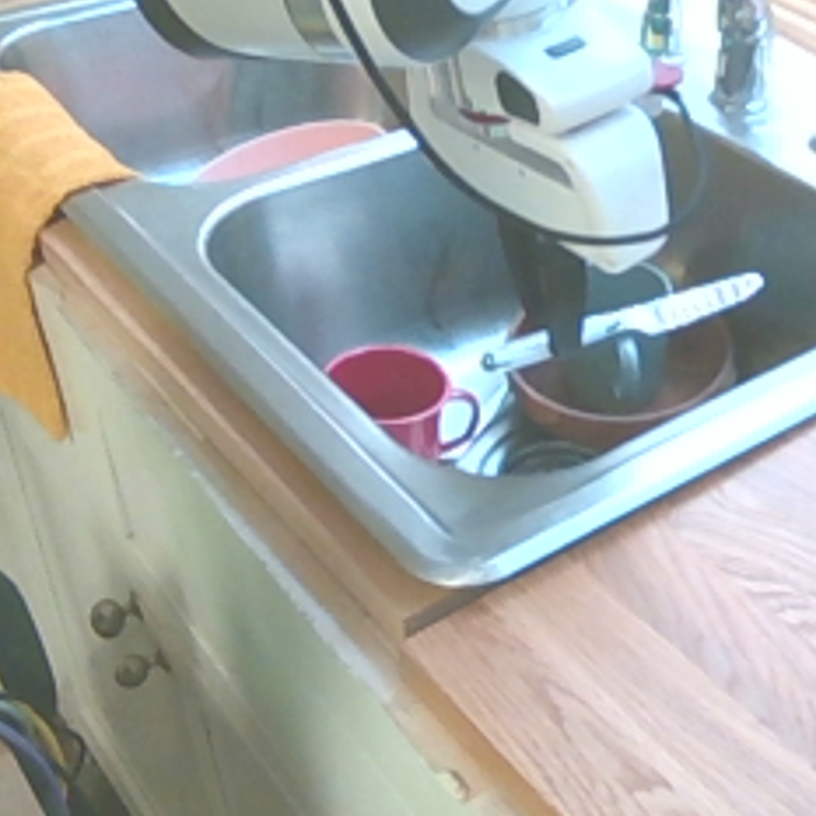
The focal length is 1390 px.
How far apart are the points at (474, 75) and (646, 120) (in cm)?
8.6
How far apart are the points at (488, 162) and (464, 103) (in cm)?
6.5
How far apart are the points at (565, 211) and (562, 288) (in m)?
0.084
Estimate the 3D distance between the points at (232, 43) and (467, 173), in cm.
18.7
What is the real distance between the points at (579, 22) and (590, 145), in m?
0.067
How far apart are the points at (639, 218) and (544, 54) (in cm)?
9.1
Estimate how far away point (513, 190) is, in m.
0.742
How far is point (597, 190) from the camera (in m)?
0.662
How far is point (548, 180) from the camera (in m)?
0.703
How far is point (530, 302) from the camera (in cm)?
80.7
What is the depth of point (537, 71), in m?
0.656
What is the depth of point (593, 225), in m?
0.675
